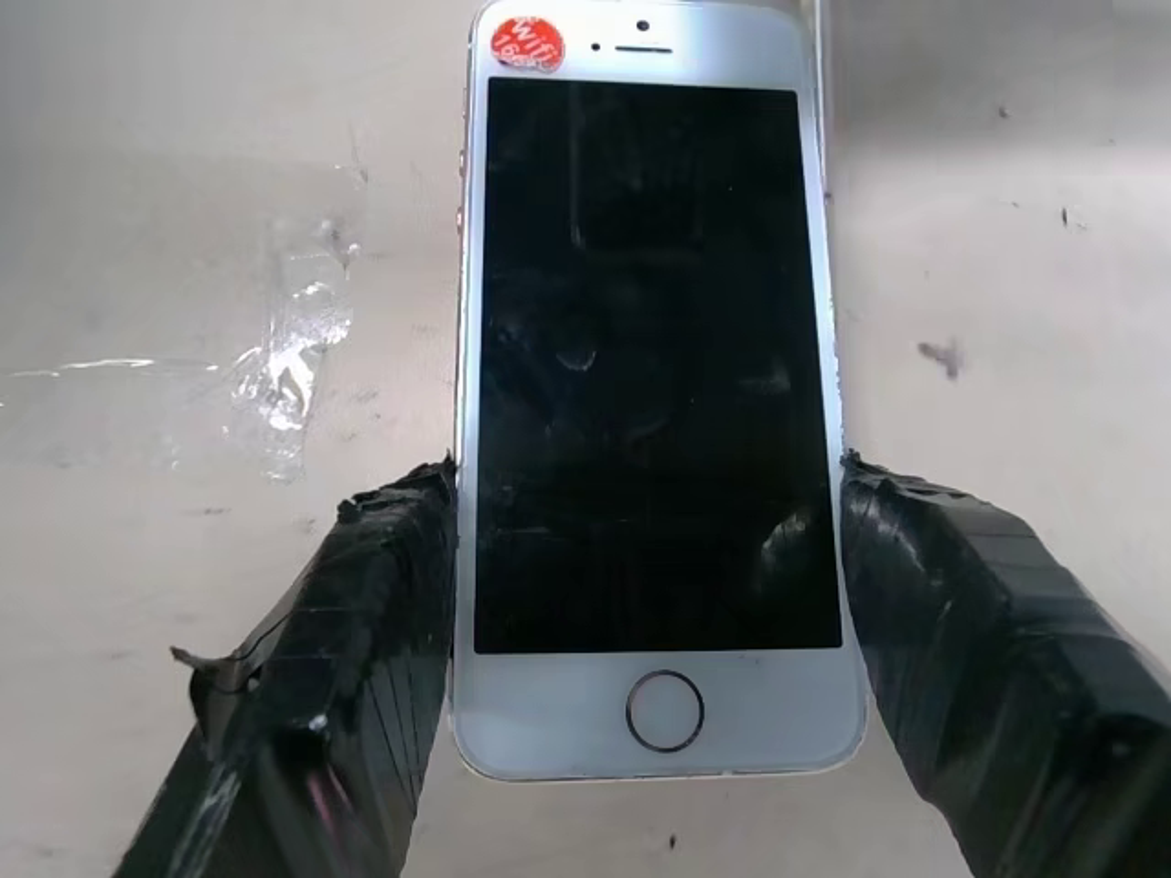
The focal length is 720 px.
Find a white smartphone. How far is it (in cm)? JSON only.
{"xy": [652, 621], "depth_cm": 9.7}
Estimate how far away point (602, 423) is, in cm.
10.2
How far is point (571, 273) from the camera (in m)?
0.108
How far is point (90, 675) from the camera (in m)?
0.110
